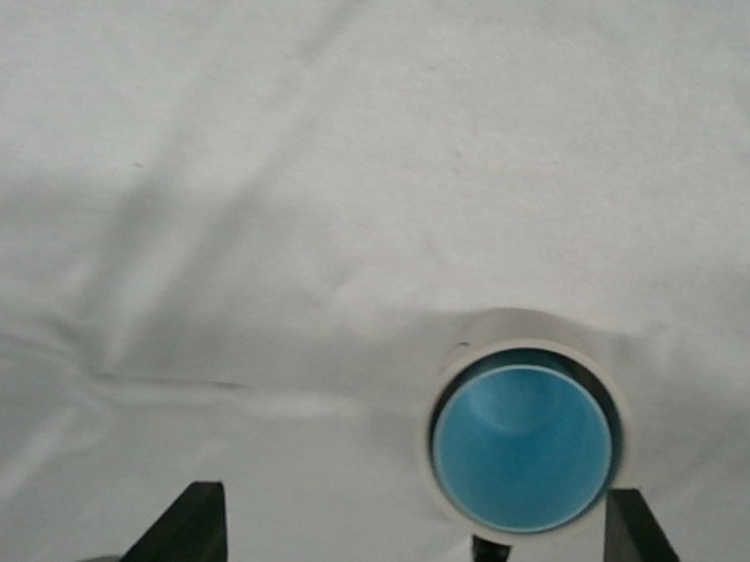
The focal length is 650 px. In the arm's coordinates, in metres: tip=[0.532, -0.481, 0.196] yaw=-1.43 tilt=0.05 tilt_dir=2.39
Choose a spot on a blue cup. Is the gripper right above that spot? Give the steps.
Blue cup: at (537, 415)
Going straight down, the gripper lands at: (445, 384)
Error right in the picture ~ 0.046 m
Error up in the picture ~ -0.040 m
Picture right, in the arm's axes = (cos(yaw), sin(yaw)) = (cos(-1.43), sin(-1.43)) = (0.140, -0.990)
Picture up, in the arm's axes = (-sin(yaw), cos(yaw)) = (0.990, 0.140)
Move = error right * picture right + error up * picture up = 0.046 * (0.140, -0.990) + (-0.040) * (0.990, 0.140) = (-0.033, -0.051) m
Goal = tip + move = (0.532, -0.481) + (-0.033, -0.051) = (0.499, -0.532) m
Length of the move = sqrt((-0.033)**2 + (-0.051)**2) = 0.061 m
Lined up (within 0.02 m)? 0.061 >= 0.02, so no
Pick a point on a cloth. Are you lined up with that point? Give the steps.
Cloth: at (260, 121)
Going straight down, the gripper lands at: (445, 384)
Error right in the picture ~ -0.103 m
Error up in the picture ~ 0.123 m
Picture right, in the arm's axes = (cos(yaw), sin(yaw)) = (cos(-1.43), sin(-1.43)) = (0.140, -0.990)
Picture up, in the arm's axes = (-sin(yaw), cos(yaw)) = (0.990, 0.140)
Move = error right * picture right + error up * picture up = -0.103 * (0.140, -0.990) + 0.123 * (0.990, 0.140) = (0.107, 0.119) m
Goal = tip + move = (0.532, -0.481) + (0.107, 0.119) = (0.639, -0.362) m
Length of the move = sqrt(0.107**2 + 0.119**2) = 0.160 m
Lined up (within 0.02 m)? 0.160 >= 0.02, so no
